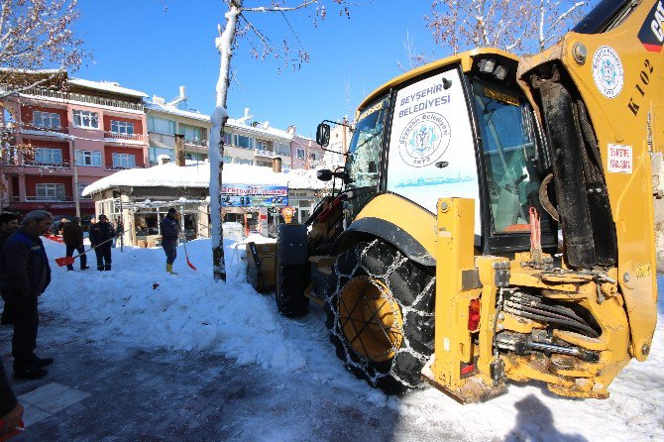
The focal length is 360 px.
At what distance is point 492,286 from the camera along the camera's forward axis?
225 centimetres

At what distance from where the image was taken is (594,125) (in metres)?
2.19

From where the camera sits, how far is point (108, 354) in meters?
4.14

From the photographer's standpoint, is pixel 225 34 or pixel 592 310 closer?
pixel 592 310

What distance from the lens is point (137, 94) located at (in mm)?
32969

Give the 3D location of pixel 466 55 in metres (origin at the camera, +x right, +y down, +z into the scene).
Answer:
(1.02, -1.26, 2.70)

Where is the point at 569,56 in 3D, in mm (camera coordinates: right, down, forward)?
(1380, -954, 2066)

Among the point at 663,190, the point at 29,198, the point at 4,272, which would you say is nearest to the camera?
the point at 663,190

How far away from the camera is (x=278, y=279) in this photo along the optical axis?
4871 mm

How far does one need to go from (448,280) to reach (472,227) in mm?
377

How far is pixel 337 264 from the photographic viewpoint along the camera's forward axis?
10.7 ft

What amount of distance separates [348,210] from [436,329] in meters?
1.98

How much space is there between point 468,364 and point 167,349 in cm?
347

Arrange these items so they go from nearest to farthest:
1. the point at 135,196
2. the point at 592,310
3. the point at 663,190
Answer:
the point at 592,310
the point at 663,190
the point at 135,196

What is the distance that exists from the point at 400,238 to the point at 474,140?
927mm

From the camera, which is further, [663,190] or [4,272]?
[4,272]

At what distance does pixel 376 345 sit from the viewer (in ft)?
10.6

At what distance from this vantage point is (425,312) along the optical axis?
2.53m

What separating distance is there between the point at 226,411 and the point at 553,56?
3.42 metres

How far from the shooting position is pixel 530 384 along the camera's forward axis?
9.95 ft

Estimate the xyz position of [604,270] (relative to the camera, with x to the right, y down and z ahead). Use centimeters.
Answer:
(171, 31, 224)

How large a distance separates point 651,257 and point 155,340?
4.99m
